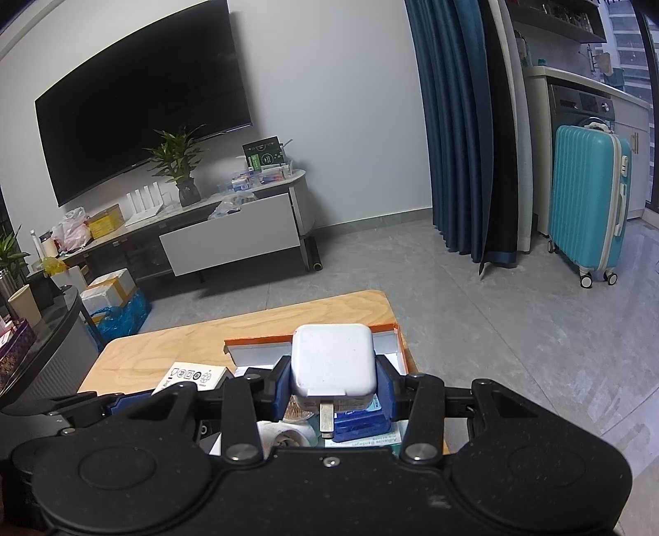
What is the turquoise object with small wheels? A suitcase
Camera distance of the white charger at (x=333, y=363)? Measure in cm. Depth: 12.5 cm.
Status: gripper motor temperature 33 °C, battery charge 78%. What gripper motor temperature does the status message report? The reported gripper motor temperature is 33 °C.
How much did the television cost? Can't tell from the photo
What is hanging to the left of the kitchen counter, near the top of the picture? A dark blue curtain
i need the depth for the potted plant at (x=179, y=165)
Measure in cm. 117.1 cm, roughly.
What is the direct line distance between the white charger at (x=333, y=363) and the spot at (x=284, y=437)? Measure in cm. Looks like 13.8 cm.
